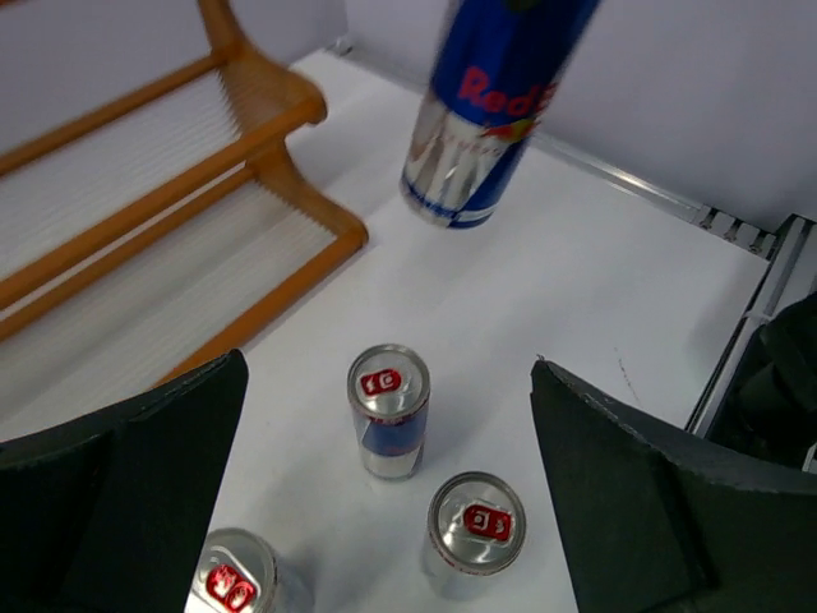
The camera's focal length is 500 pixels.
How much distance separates the camera from the slim can at pixel x=475, y=535? Give it in meters. -> 0.258 m
Relative to my fingertips, how far to the side is the slim can at pixel x=475, y=535? Give it in meters. -> 0.042 m right
